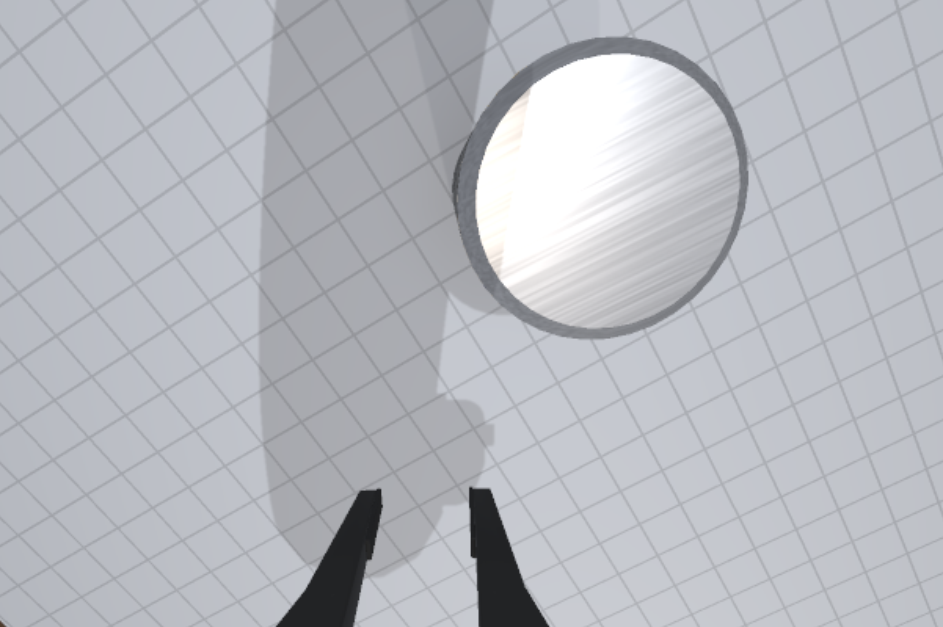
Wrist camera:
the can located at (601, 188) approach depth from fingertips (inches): 0.4
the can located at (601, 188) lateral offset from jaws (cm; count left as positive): -3.9
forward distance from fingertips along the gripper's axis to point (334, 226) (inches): 5.1
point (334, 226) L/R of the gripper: left
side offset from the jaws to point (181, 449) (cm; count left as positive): 13.2
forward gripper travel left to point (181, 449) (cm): 12.2
